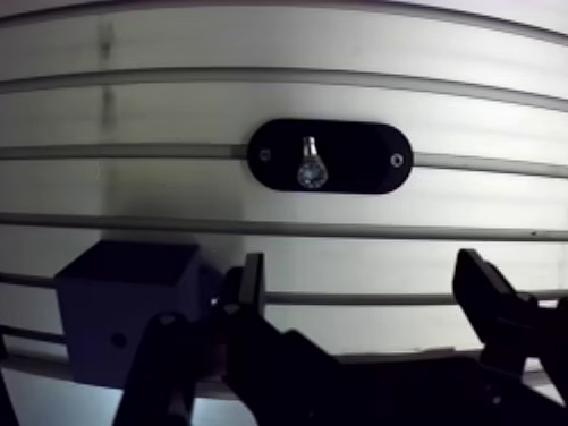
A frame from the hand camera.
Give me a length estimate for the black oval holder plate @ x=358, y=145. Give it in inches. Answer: That's around 4.1 inches.
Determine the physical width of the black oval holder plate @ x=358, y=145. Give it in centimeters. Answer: Roughly 4.4 centimeters.
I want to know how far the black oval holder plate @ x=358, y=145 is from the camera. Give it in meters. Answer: About 0.266 meters from the camera.
